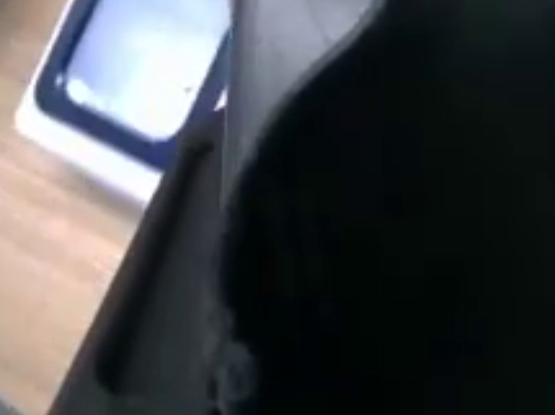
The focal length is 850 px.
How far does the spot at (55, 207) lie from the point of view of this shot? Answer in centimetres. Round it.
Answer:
39 centimetres or so.
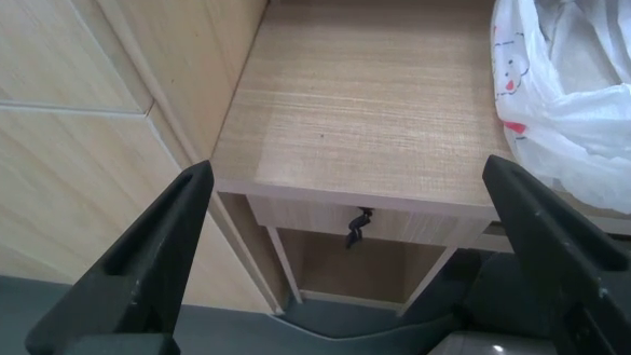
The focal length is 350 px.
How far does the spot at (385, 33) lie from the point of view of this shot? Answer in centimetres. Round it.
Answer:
46 centimetres or so.
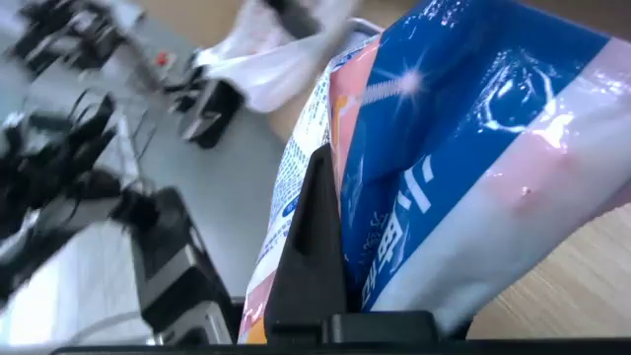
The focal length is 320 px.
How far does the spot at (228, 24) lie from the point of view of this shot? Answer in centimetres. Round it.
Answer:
87 centimetres or so.
